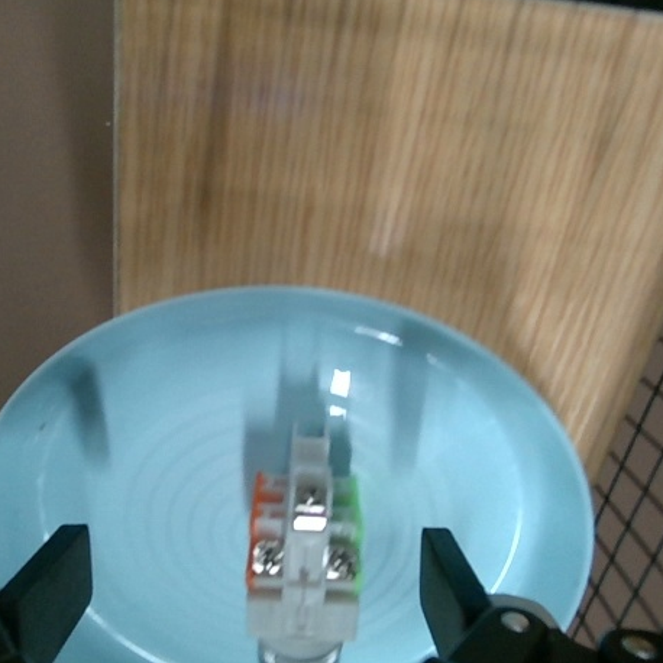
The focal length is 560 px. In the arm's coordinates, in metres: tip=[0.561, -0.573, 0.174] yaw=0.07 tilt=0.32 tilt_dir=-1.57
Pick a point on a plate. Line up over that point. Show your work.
Plate: pixel (42, 414)
Spot straight below the gripper: (255, 558)
Error right in the image ≈ -0.057 m
Error up in the image ≈ 0.046 m
Image right, in the arm's axes = (cos(yaw), sin(yaw)) = (cos(0.07), sin(0.07)) = (0.998, 0.070)
Image up, in the arm's axes = (-sin(yaw), cos(yaw)) = (-0.070, 0.998)
Move = error right * image right + error up * image up = -0.057 * (0.998, 0.070) + 0.046 * (-0.070, 0.998) = (-0.060, 0.042) m
New position = tip + move = (0.561, -0.573) + (-0.060, 0.042) = (0.501, -0.531) m
Distance to move = sqrt((-0.060)^2 + 0.042^2) = 0.073 m
Lined up before the move (within 0.02 m)? 0.073 >= 0.02, so no
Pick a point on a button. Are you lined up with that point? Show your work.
Button: pixel (301, 552)
Spot straight below the gripper: (255, 558)
Error right in the image ≈ 0.013 m
Error up in the image ≈ 0.017 m
Image right, in the arm's axes = (cos(yaw), sin(yaw)) = (cos(0.07), sin(0.07)) = (0.998, 0.070)
Image up, in the arm's axes = (-sin(yaw), cos(yaw)) = (-0.070, 0.998)
Move = error right * image right + error up * image up = 0.013 * (0.998, 0.070) + 0.017 * (-0.070, 0.998) = (0.012, 0.018) m
New position = tip + move = (0.561, -0.573) + (0.012, 0.018) = (0.573, -0.555) m
Distance to move = sqrt(0.012^2 + 0.018^2) = 0.022 m
Lined up (within 0.02 m)? 0.022 >= 0.02, so no
